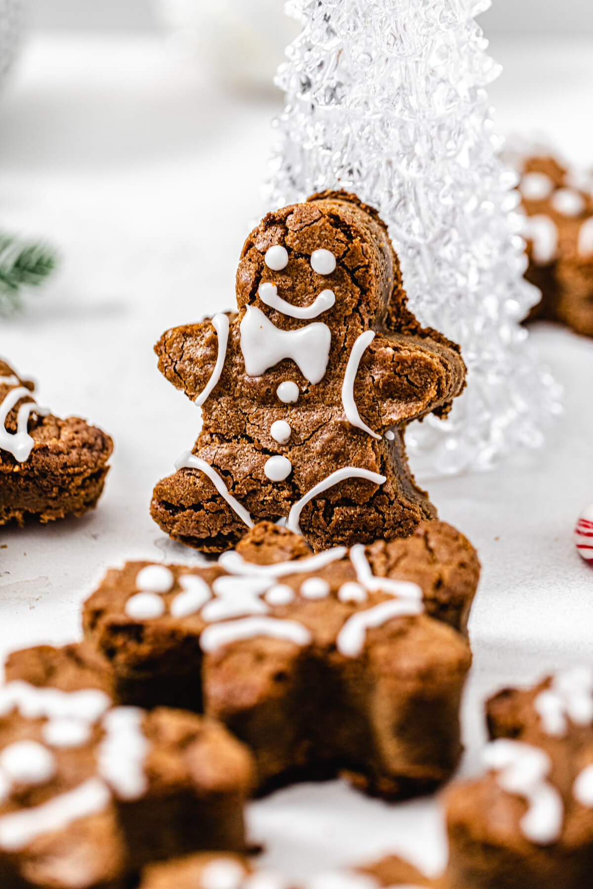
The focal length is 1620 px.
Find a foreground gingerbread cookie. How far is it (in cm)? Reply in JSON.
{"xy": [305, 650], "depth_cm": 32.6}
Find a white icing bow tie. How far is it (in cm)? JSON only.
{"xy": [283, 346], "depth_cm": 38.3}
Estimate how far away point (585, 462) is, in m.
0.451
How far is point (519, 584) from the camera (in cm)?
39.6
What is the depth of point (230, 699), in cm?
31.9
